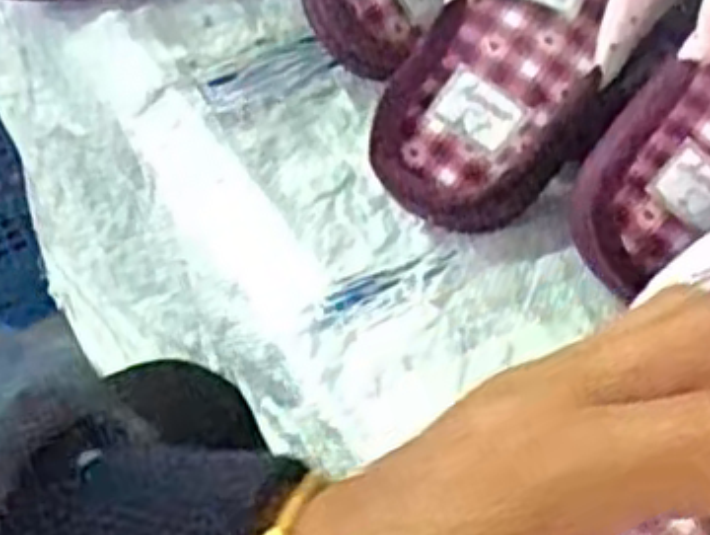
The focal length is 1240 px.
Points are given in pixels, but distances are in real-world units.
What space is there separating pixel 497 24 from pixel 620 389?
0.252m

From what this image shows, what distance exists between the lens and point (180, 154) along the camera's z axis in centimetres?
53.6

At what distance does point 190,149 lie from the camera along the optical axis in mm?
535

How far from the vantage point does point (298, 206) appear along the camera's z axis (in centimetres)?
50.7

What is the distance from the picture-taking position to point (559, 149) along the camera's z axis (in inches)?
18.94

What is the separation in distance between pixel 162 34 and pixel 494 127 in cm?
17.4

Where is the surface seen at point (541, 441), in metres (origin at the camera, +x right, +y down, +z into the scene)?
(0.039, 0.036, 0.258)

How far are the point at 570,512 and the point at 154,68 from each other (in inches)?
14.19

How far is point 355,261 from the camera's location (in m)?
0.485

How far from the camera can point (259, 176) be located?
0.520 metres

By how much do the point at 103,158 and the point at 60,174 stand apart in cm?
6.3

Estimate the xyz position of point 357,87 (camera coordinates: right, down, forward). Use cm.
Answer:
(0.2, -8.1, 55.9)

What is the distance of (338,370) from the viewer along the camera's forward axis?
1.516 ft

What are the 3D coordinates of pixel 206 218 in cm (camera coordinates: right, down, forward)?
(-6.2, -2.1, 51.9)

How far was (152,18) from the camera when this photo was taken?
573 millimetres

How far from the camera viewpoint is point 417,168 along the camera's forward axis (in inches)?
18.99

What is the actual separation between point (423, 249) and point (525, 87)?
0.245 feet
